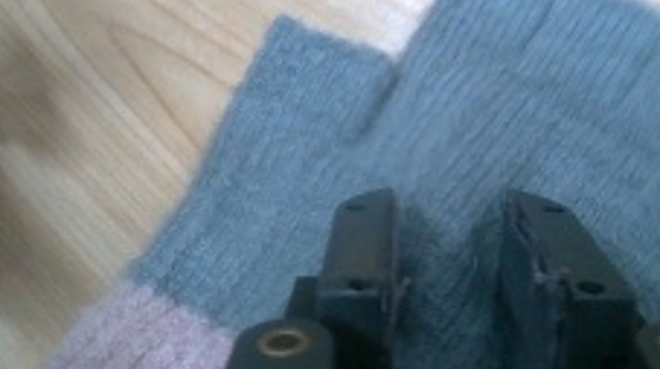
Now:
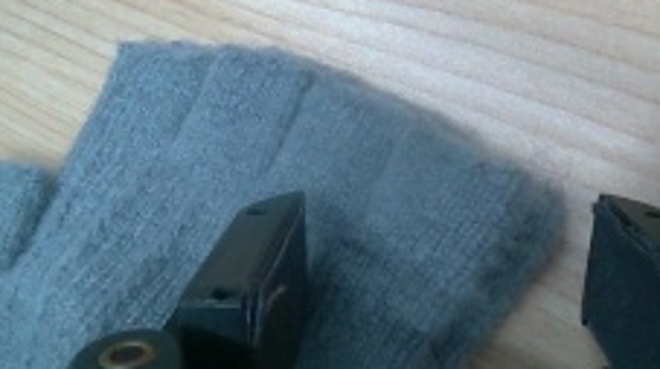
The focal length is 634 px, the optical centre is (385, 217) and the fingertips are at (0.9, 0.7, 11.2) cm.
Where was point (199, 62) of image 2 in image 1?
out of view
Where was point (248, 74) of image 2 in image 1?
[602, 11]
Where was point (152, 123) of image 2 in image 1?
[497, 39]
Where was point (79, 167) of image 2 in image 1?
[422, 64]
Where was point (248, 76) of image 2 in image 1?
[603, 14]
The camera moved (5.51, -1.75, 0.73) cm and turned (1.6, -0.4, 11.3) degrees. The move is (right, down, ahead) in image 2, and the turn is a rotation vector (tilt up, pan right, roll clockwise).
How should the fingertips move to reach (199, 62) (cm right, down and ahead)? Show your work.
Same point in image 1: out of view, so can't triangulate
Estimated depth: about 12.1 cm
Right of the camera = (x - centre x) * depth / focal length = (199 - 385) * 12.1 / 634 = -3.5 cm
Down from the camera = (y - centre y) * depth / focal length = (62 - 217) * 12.1 / 634 = -3.0 cm
From the fingertips = (right, down, depth) - fingertips = (-3.5, -3.0, 12.1) - (0.9, 0.7, 11.2) = (-4.4, -3.7, 0.9) cm
Between the fingers? no
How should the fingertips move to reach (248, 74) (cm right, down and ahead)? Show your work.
Same point in image 1: (602, 11)
Lens distortion: small
With the camera's turn undone = (602, 11) rotated by (-1.6, 0.4, -11.3) degrees = (562, -9)
Parallax in x = 562 - 248 = 314 px
Pixels from centre = 562 - 385 = 177 px
Depth = (focal length * move right - pixels from centre * move ahead) / parallax = (634 * 5.51 - 177 * 0.73) / 314 = (3493.34 - 129.21) / 314 = 3364.13 / 314 = 10.7 cm
Right of the camera = (x - centre x) * depth / focal length = (248 - 385) * 10.7 / 634 = -2.3 cm
Down from the camera = (y - centre y) * depth / focal length = (74 - 217) * 10.7 / 634 = -2.4 cm
From the fingertips = (right, down, depth) - fingertips = (-2.3, -2.4, 10.7) - (0.9, 0.7, 11.2) = (-3.2, -3.1, -0.5) cm
Between the fingers? no
